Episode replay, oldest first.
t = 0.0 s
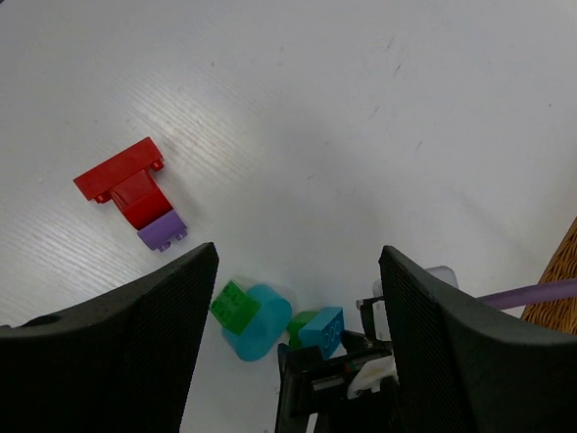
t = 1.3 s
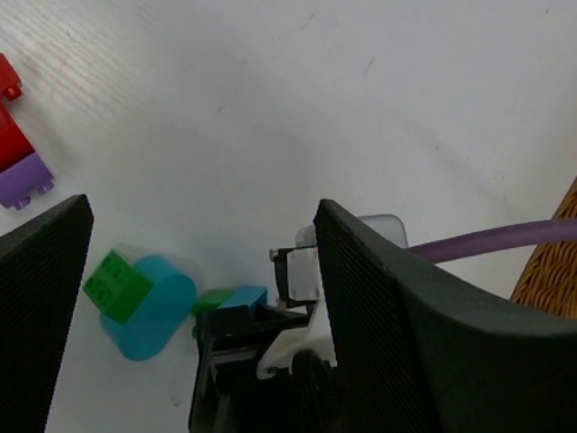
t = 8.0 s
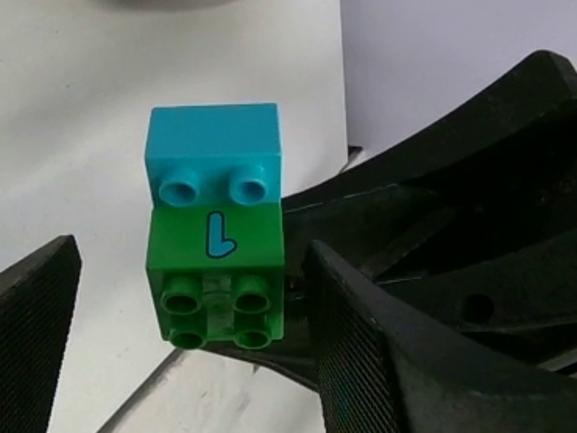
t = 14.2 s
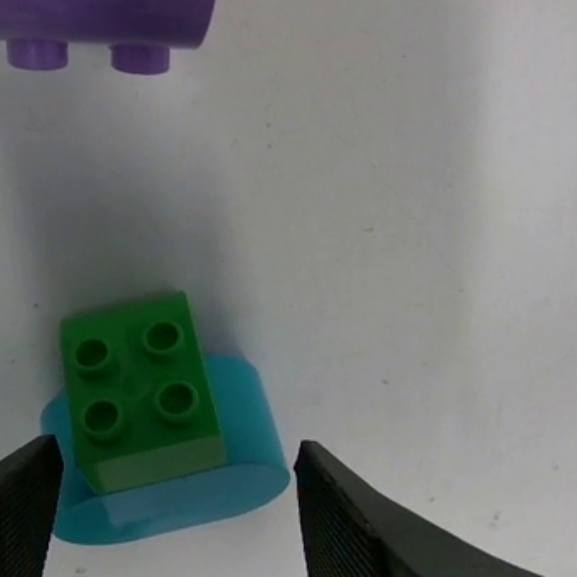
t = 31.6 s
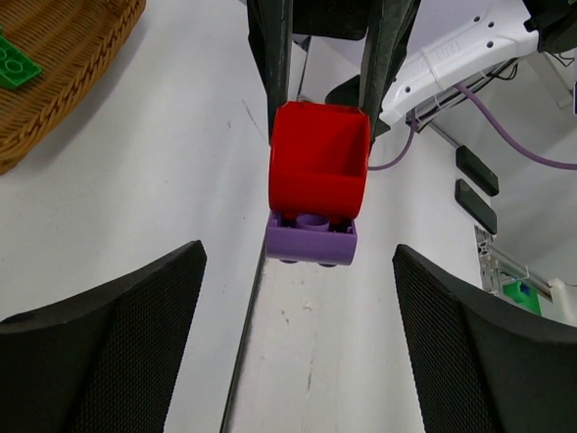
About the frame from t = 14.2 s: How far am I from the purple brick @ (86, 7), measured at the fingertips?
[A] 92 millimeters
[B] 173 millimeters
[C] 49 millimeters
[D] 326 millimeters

[A] 92 millimeters

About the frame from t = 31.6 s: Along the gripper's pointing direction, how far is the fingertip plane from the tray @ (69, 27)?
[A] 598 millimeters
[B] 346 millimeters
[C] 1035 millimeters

[B] 346 millimeters

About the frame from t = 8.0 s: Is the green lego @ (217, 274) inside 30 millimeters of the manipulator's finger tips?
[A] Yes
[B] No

[A] Yes

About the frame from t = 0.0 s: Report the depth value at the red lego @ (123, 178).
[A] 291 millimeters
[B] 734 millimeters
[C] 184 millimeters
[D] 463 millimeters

[A] 291 millimeters

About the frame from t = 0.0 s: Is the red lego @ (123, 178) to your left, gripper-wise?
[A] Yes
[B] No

[A] Yes

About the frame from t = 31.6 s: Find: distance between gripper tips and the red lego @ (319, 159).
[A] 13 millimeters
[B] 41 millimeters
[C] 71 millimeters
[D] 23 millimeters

[B] 41 millimeters

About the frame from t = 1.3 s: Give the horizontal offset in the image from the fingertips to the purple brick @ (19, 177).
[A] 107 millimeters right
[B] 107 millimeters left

[B] 107 millimeters left

